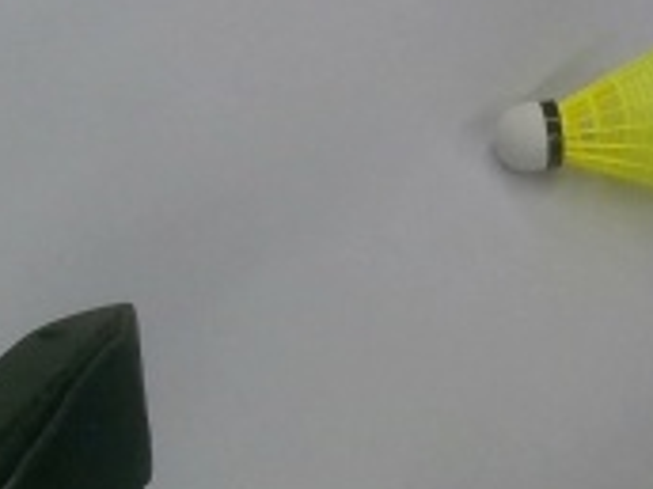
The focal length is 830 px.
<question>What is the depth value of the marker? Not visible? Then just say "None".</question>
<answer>None</answer>
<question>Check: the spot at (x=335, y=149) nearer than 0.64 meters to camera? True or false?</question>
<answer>true</answer>
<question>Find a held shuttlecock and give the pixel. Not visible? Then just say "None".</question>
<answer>None</answer>
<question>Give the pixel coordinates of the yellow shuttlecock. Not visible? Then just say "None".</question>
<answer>(x=628, y=123)</answer>
